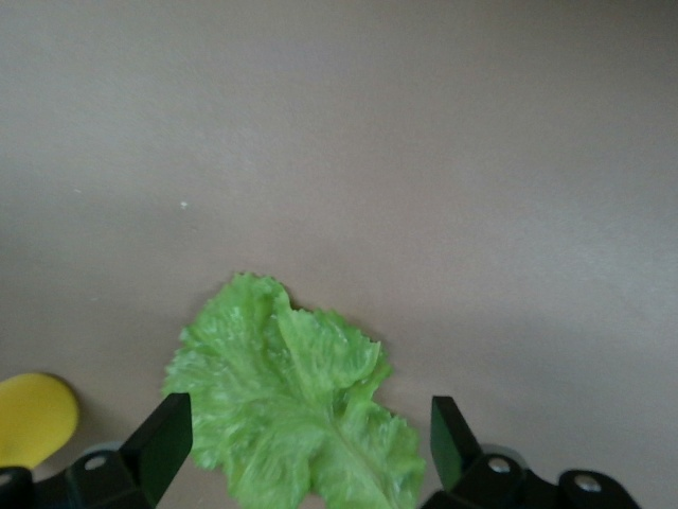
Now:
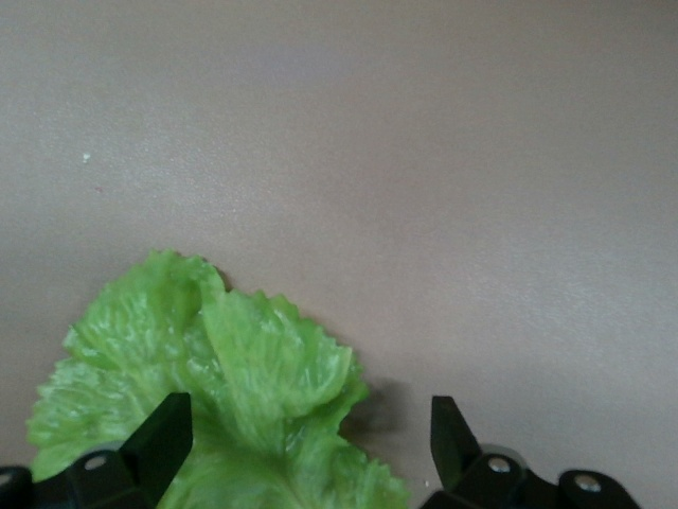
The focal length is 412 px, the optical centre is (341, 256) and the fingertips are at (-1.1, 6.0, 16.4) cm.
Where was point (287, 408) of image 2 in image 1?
[336, 383]
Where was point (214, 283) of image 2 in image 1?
[284, 299]
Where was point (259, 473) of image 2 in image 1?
[318, 424]
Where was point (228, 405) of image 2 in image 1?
[295, 380]
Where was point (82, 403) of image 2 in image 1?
[196, 378]
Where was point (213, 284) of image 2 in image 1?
[283, 300]
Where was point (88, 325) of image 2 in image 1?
[201, 329]
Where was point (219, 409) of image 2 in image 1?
[289, 383]
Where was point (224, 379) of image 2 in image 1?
[291, 362]
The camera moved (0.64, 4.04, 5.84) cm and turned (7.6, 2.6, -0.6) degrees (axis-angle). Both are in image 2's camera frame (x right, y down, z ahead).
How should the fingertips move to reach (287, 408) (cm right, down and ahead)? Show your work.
Same point in image 1: (336, 383)
Lens distortion: small
Without the rotation = (336, 383) rotated by (-7.6, -2.6, 0.6) degrees = (315, 446)
Disparity in y = 446 − 408 = 38 px
Pixels from centre = 446 − 256 = 190 px
Depth = (focal length × move down − pixels from centre × move ahead) / disparity = (412 × 4.04 − 190 × 5.84) / 38 = (1664.48 − 1109.6) / 38 = 554.88 / 38 = 14.6 cm
Right of the camera = (x − centre x) × depth / focal length = (287 − 341) × 14.6 / 412 = -1.9 cm
Down from the camera = (y − centre y) × depth / focal length = (408 − 256) × 14.6 / 412 = 5.4 cm
Offset = (right, down, depth) − fingertips = (-1.9, 5.4, 14.6) − (-1.1, 6.0, 16.4) = (-0.8, -0.6, -1.8) cm
Between the fingers? yes
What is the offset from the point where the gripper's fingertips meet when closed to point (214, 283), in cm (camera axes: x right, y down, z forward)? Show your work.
Same point in image 1: (284, 299)
Lens distortion: small
Without the rotation = (284, 299) rotated by (-7.6, -2.6, 0.6) degrees = (262, 355)
Disparity in y = 355 − 283 = 72 px
Pixels from centre = 355 − 256 = 99 px
Depth = (focal length × move down − pixels from centre × move ahead) / disparity = (412 × 4.04 − 99 × 5.84) / 72 = (1664.48 − 578.16) / 72 = 1086.32 / 72 = 15.1 cm
Right of the camera = (x − centre x) × depth / focal length = (214 − 341) × 15.1 / 412 = -4.7 cm
Down from the camera = (y − centre y) × depth / focal length = (283 − 256) × 15.1 / 412 = 1.0 cm
Offset = (right, down, depth) − fingertips = (-4.7, 1.0, 15.1) − (-1.1, 6.0, 16.4) = (-3.6, -5.0, -1.3) cm
Between the fingers? no
